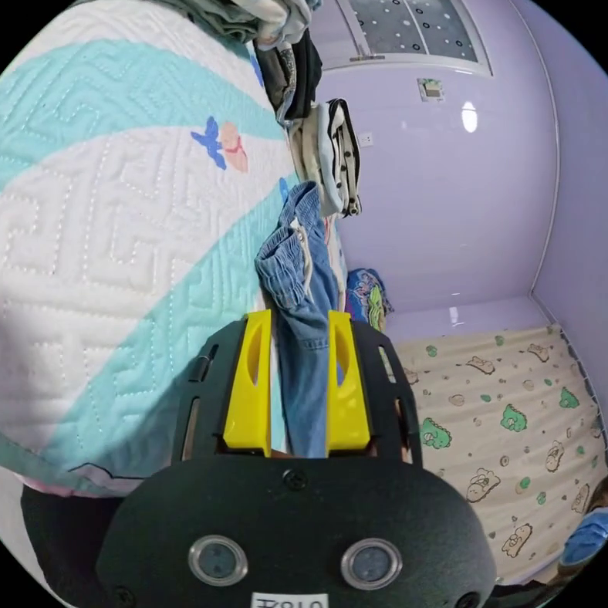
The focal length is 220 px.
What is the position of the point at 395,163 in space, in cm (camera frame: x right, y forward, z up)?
(80.0, 157.9, 123.7)

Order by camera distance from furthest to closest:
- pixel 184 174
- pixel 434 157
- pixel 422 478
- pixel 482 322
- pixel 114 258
pixel 482 322 > pixel 434 157 > pixel 184 174 > pixel 114 258 > pixel 422 478

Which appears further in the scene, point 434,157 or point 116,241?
point 434,157

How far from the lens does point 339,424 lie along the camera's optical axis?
6.6 cm

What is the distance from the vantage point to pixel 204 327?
0.489 ft

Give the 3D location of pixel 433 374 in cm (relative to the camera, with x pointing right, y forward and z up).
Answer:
(123.8, 179.1, -66.2)

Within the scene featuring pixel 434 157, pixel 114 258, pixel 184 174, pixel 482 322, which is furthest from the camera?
pixel 482 322

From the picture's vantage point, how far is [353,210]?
76.8cm

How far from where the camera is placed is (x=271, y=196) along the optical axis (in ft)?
1.131

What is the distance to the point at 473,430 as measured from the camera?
127.2 centimetres

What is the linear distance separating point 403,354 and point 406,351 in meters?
0.053

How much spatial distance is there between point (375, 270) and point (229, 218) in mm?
2311

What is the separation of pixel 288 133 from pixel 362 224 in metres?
1.602

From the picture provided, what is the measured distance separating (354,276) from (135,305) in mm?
2156

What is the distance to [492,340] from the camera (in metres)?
1.804

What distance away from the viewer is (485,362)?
1.665 meters

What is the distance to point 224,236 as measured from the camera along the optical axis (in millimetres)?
181

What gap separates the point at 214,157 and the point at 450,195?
2302 mm

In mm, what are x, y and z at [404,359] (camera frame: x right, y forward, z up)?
(1028, 2026, -561)

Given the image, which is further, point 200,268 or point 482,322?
point 482,322

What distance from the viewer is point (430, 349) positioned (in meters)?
2.020

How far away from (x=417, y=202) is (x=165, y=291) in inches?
88.55

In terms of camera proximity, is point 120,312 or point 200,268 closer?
point 120,312
